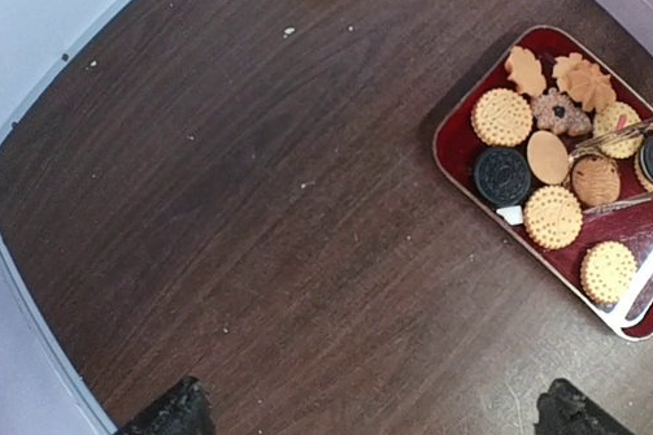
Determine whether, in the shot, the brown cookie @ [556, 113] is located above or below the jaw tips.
above

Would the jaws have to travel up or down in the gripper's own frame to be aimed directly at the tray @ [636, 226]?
down

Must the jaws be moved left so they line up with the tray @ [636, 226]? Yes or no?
no

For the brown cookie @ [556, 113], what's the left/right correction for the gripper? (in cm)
14.6 centimetres right

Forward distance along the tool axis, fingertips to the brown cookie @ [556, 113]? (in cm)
around 25.9 centimetres

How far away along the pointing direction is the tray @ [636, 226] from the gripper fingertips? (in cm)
around 20.9 centimetres

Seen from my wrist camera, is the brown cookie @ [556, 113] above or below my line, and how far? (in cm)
0.2 centimetres up

